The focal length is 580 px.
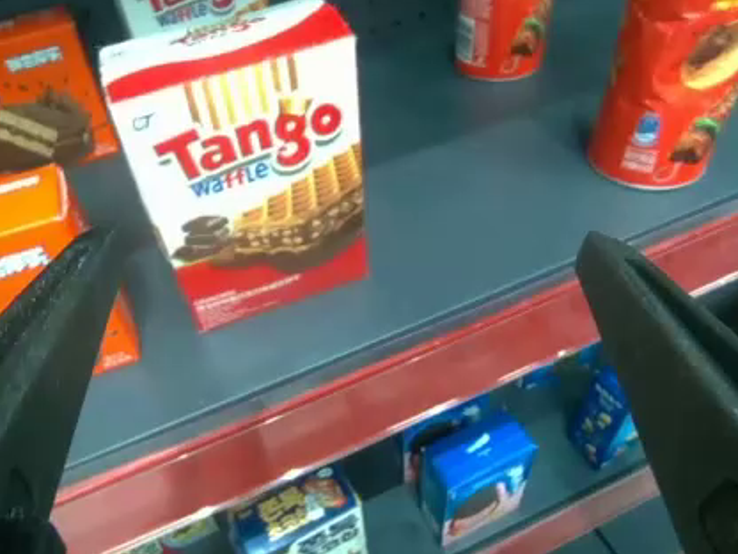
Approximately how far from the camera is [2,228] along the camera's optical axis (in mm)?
212

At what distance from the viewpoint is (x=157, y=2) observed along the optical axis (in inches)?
14.50

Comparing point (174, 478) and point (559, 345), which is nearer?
point (174, 478)

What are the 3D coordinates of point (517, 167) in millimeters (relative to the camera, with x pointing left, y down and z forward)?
(-95, -71, 394)

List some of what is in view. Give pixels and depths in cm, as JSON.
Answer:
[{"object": "red-and-white wafer box", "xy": [252, 158], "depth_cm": 24.2}]

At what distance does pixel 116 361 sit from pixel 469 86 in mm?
336

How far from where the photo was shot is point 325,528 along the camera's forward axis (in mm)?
501

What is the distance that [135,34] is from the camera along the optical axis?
1.227 ft

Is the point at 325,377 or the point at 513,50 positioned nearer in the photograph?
the point at 325,377

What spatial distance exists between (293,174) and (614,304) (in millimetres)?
172

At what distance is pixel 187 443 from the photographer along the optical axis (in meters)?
0.260

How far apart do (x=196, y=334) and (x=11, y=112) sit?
22.3 cm

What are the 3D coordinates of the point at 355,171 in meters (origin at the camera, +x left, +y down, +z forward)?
(0.007, -0.049, 0.274)

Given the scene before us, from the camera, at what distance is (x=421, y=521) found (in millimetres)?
656

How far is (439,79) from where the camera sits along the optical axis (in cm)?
47.9

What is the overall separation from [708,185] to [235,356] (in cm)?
29.9

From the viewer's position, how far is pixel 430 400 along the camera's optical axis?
307 millimetres

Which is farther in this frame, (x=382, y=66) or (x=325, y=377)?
(x=382, y=66)
